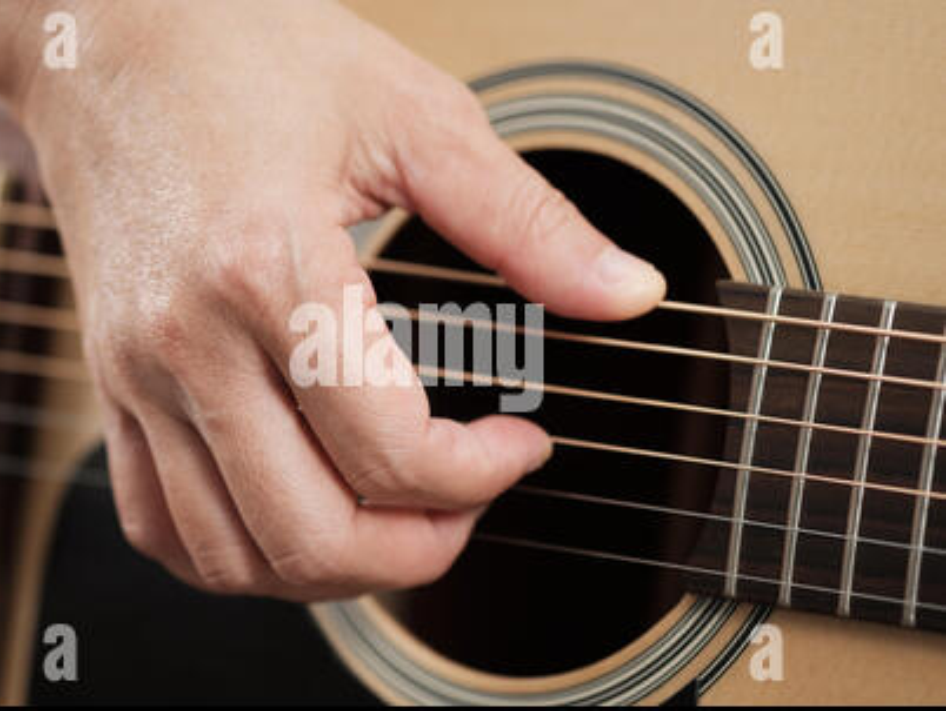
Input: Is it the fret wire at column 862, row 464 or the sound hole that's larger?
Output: the sound hole
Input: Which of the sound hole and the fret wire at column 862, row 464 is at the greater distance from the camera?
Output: the sound hole
